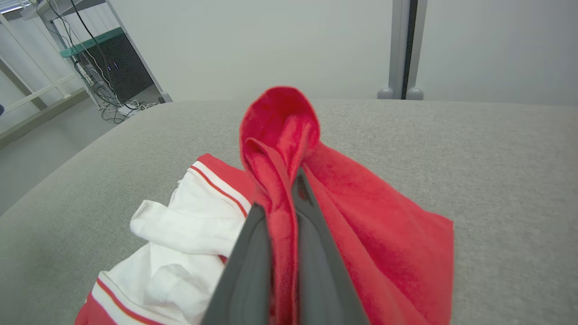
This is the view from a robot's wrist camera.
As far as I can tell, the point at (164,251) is 7.4 in from the camera.
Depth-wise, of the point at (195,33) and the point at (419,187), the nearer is the point at (419,187).
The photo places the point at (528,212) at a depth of 6.3 in.
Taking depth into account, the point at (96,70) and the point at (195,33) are 55.6 in apart.
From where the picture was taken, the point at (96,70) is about 62.5 in away.
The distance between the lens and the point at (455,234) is 6.3 in.
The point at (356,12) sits 20.0 in from the camera.
